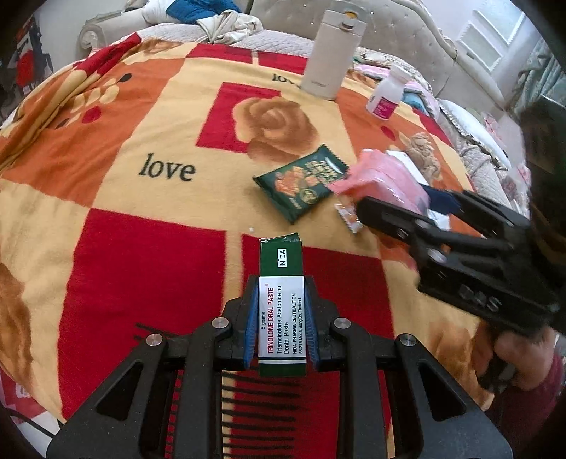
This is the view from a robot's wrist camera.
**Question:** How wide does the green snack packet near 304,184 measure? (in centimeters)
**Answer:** 4.4

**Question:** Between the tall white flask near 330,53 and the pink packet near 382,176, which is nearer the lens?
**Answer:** pink packet

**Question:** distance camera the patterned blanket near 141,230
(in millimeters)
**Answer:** 141

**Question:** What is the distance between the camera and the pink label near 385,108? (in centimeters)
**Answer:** 29.9

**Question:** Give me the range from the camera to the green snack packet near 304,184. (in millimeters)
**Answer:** 184

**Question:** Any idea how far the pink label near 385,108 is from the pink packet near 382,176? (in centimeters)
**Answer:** 27.2

